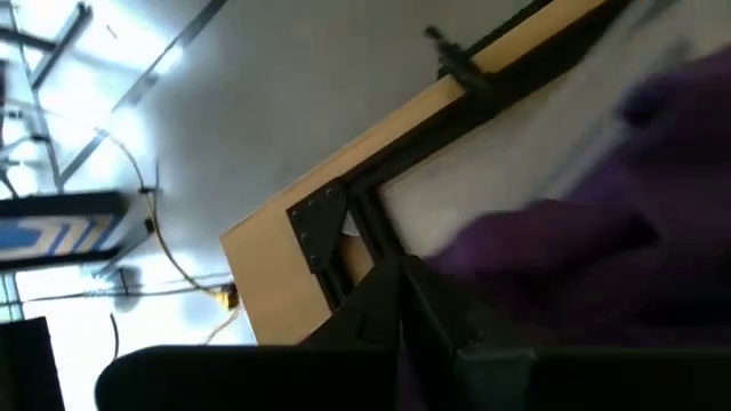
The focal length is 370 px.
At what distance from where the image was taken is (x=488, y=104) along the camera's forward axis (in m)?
0.26

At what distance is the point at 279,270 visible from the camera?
1.142 ft

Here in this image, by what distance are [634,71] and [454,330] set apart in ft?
0.77

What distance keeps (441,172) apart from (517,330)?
0.22m

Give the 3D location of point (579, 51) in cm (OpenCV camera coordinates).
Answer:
(13.4, -9.9, 23.2)

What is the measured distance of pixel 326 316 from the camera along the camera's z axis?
1.046 ft

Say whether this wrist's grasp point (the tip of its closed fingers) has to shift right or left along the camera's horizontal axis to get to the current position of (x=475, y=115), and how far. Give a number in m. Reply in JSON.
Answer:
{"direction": "right", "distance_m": 0.066}

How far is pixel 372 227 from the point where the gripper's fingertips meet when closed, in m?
0.18

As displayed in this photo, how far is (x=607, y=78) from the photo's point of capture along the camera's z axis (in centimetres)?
22.5

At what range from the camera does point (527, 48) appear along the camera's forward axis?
0.804 ft

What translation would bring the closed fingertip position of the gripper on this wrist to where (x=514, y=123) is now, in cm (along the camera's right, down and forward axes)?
(8.9, -7.7, 14.1)

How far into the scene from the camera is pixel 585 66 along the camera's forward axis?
0.755 feet

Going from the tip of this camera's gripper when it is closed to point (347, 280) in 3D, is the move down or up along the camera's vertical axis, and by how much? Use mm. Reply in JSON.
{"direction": "down", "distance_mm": 40}

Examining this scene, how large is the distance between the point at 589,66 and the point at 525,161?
0.224 ft

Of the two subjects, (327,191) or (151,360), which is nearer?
(151,360)

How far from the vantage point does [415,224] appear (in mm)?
286

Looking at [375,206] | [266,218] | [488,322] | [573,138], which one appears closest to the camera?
[488,322]

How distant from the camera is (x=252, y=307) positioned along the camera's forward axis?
0.36 meters

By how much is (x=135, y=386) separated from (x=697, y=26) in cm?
29.4

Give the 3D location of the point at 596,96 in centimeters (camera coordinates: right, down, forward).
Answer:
(14.2, -7.0, 22.7)

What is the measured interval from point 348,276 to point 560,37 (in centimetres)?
23.0

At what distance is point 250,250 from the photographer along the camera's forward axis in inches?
14.53

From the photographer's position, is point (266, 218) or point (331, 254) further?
point (266, 218)

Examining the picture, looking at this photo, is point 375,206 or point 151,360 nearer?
point 151,360

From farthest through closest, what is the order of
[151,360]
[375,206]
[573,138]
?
[375,206], [573,138], [151,360]

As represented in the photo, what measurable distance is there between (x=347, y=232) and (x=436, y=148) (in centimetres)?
9.8

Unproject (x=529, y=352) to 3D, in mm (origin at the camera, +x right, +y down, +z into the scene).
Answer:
(17, 15, 39)
